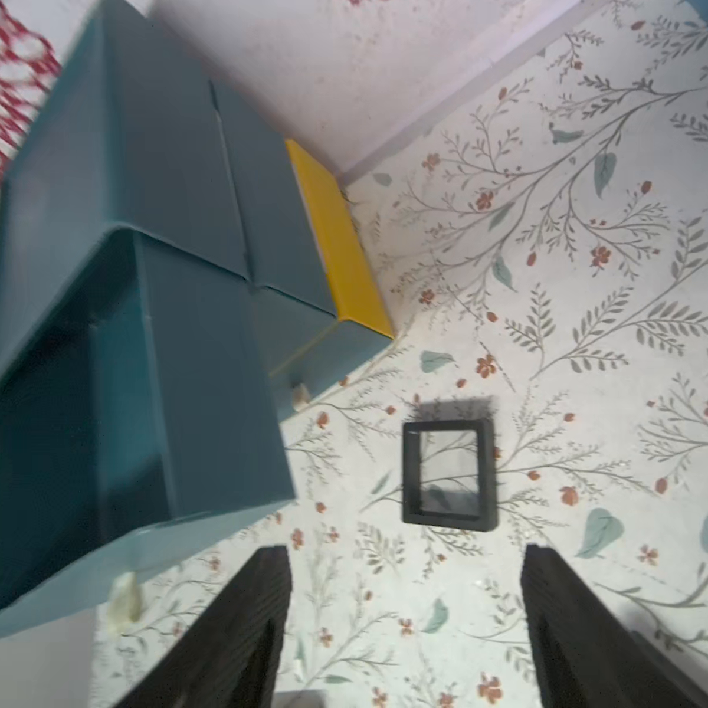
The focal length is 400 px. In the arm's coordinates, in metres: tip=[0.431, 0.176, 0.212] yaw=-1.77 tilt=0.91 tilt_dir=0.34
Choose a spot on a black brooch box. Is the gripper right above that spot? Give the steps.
Black brooch box: at (449, 472)
Where the gripper would land: (574, 511)
Offset right in the image ≈ -0.089 m
Offset up in the image ≈ 0.021 m
Image right, in the arm's axes = (cos(yaw), sin(yaw)) = (cos(-1.77), sin(-1.77)) = (-0.198, -0.980)
Image up, in the arm's axes = (-sin(yaw), cos(yaw)) = (0.980, -0.198)
Move = offset right × image right + offset up × image up = -0.089 × (-0.198, -0.980) + 0.021 × (0.980, -0.198) = (0.038, 0.083) m
Target = tip + move = (0.431, 0.176) + (0.038, 0.083) = (0.469, 0.259) m
Length of the move = √(0.038² + 0.083²) = 0.091 m
Lined up (within 0.02 m)? 0.091 ≥ 0.02, so no
